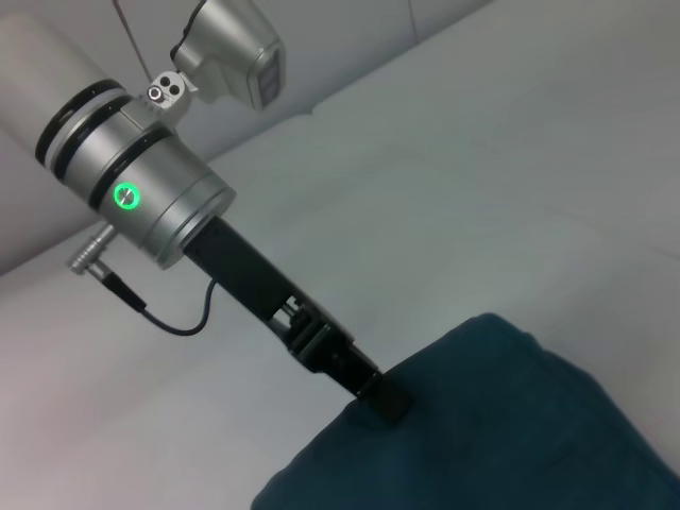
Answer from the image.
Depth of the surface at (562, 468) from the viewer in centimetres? 35.5 centimetres
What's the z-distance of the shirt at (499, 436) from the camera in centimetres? 37.7 centimetres
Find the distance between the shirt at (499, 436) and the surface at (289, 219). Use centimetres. 35.6 centimetres
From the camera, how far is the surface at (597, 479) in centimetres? 34.9 centimetres
